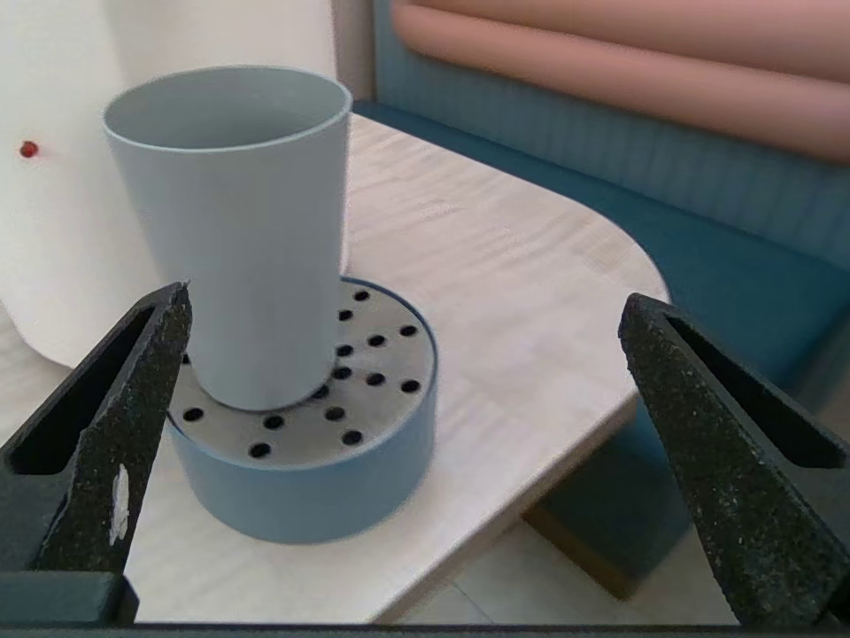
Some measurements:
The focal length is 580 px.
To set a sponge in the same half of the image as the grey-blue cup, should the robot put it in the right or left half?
Left.
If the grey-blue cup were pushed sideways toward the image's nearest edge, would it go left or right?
Left.
